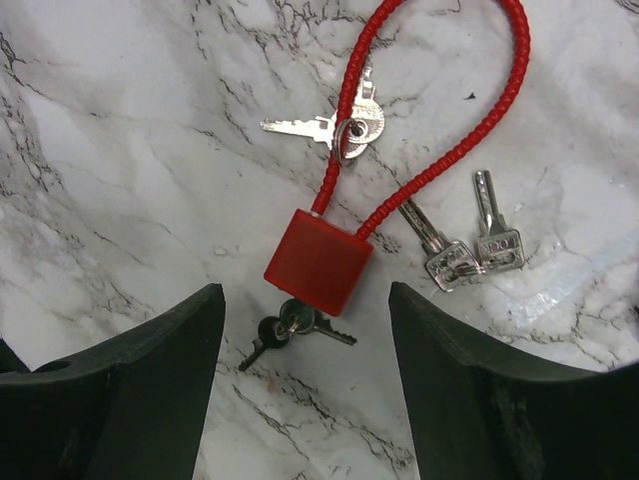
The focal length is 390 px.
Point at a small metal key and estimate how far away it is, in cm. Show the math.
Location: (451, 262)
Endpoints: (404, 204), (463, 280)
Size in the image = √((463 - 404)² + (280 - 204)²) = 96 px
True size ≈ 4.0 cm
Depth = focal length · true size / size in the image = 390 · 4.0 / 96 = 16.2 cm
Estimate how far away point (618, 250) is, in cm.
15.2
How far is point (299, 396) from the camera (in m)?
0.17
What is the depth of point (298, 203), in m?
0.16
